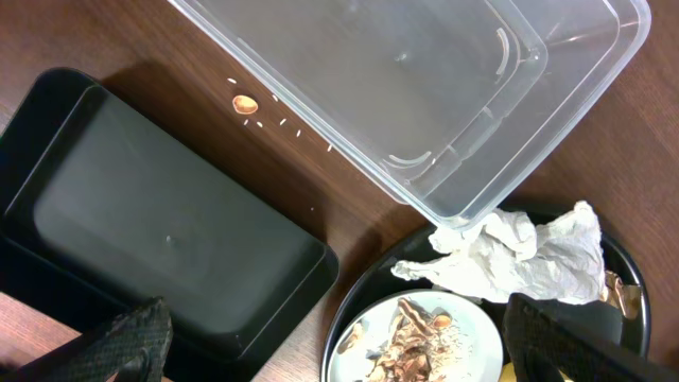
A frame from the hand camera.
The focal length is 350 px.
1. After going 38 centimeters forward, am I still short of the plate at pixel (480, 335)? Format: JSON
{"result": false}
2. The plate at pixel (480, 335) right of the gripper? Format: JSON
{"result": true}
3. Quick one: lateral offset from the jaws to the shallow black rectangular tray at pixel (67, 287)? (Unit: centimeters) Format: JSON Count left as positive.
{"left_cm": 25}
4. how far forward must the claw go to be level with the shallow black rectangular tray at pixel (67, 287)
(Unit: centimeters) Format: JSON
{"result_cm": 17}
